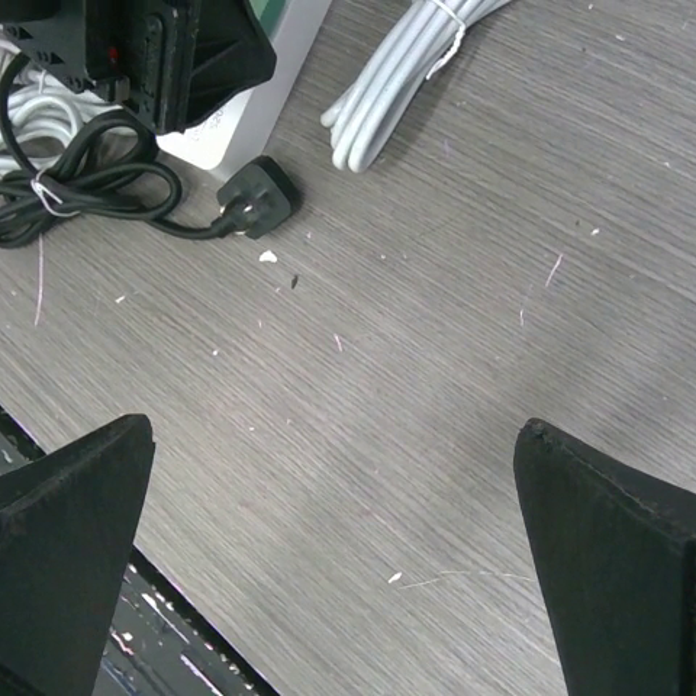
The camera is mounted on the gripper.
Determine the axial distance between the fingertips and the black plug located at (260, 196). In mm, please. 189 mm
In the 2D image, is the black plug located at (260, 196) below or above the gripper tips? Above
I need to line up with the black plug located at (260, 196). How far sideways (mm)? Left: 38 mm
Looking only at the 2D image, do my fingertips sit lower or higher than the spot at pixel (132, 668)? Higher
